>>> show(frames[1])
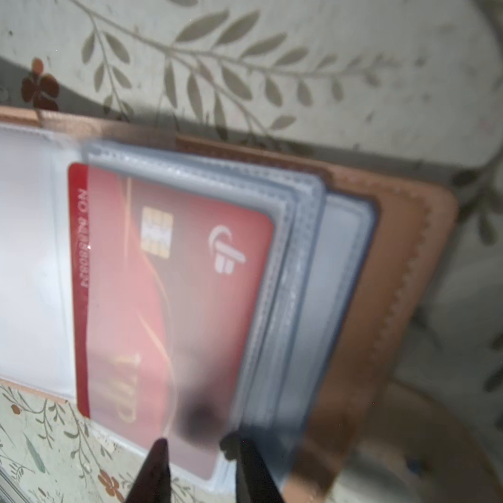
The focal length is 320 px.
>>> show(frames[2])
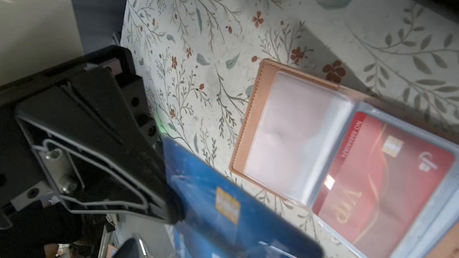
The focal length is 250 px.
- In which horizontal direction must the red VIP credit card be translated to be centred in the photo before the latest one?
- Right.
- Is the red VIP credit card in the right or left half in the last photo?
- Right.
